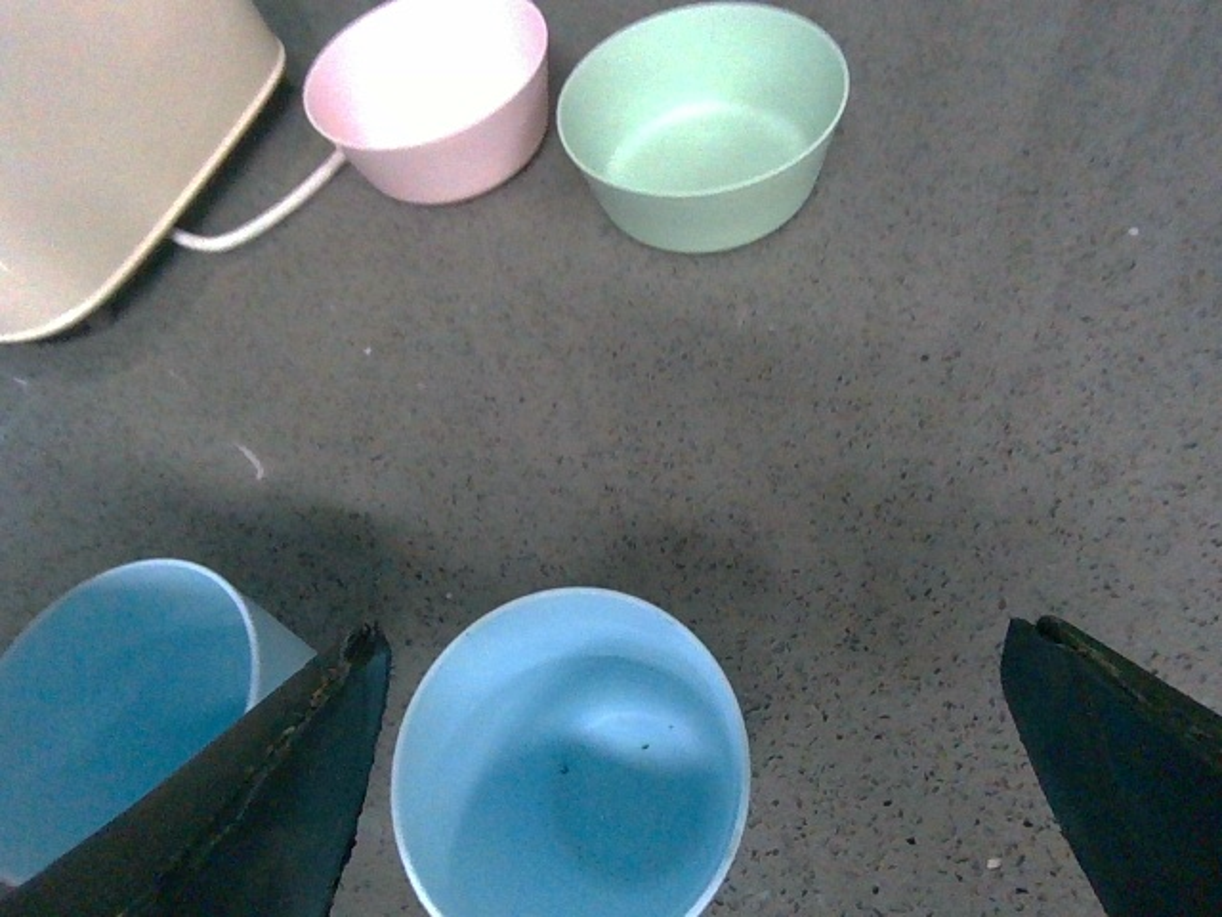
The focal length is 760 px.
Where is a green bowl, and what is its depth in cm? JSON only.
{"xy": [697, 119], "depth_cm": 35.6}
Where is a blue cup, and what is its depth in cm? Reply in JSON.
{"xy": [569, 778], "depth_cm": 22.9}
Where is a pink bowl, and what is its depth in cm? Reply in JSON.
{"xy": [426, 90], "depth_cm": 39.2}
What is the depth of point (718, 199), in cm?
27.9
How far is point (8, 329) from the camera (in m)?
0.336
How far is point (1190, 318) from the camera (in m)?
0.271
